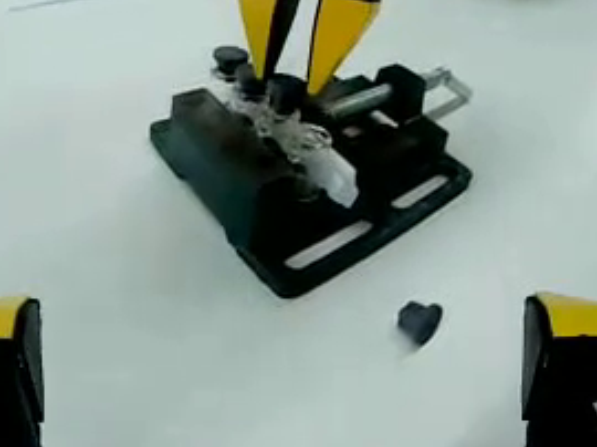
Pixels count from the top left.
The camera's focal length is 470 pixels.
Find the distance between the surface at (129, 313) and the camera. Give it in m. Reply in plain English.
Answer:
The estimated depth of the surface at (129, 313) from the camera is 0.186 m.
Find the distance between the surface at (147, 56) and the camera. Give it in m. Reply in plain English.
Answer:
The estimated depth of the surface at (147, 56) from the camera is 0.338 m.
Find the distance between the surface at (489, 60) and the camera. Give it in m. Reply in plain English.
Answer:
The estimated depth of the surface at (489, 60) from the camera is 0.435 m.
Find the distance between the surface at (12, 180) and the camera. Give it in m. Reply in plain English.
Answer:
The estimated depth of the surface at (12, 180) from the camera is 0.222 m.
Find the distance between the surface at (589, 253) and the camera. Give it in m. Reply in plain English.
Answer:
The estimated depth of the surface at (589, 253) from the camera is 0.250 m.
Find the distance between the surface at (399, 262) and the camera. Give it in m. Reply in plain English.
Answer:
The estimated depth of the surface at (399, 262) from the camera is 0.231 m.
